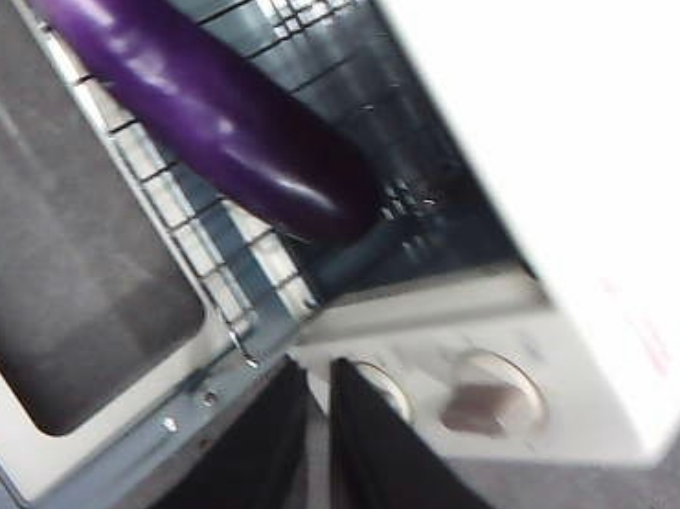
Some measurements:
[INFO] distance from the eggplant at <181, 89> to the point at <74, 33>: 4.2 cm
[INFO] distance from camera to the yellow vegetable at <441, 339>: no yellow vegetable in view
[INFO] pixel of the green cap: green cap not visible
